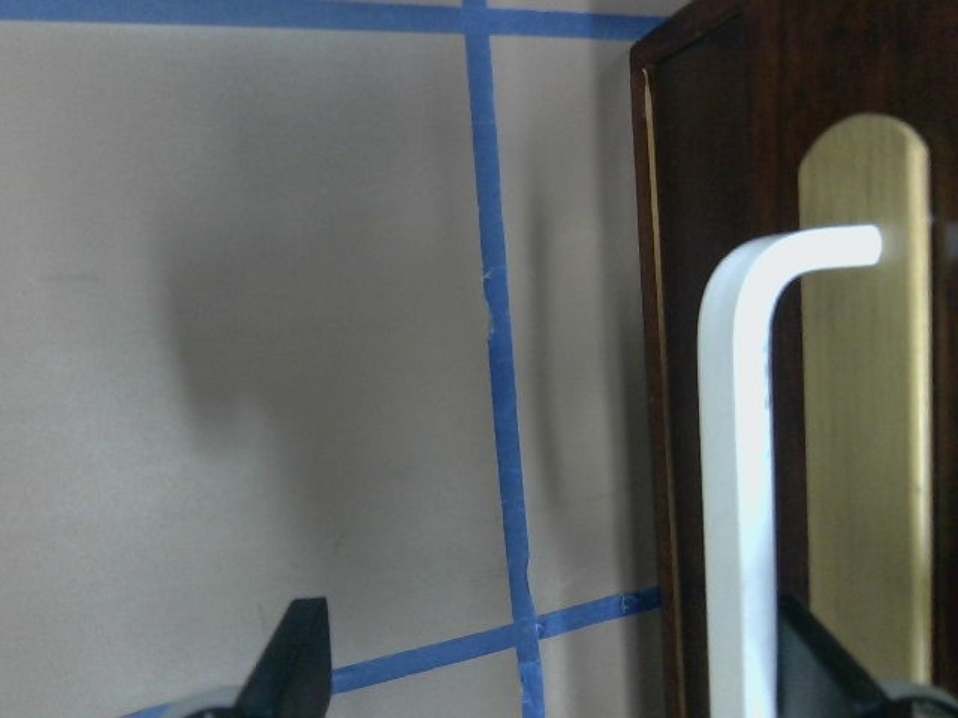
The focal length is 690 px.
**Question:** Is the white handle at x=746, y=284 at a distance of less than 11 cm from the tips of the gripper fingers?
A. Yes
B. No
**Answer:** A

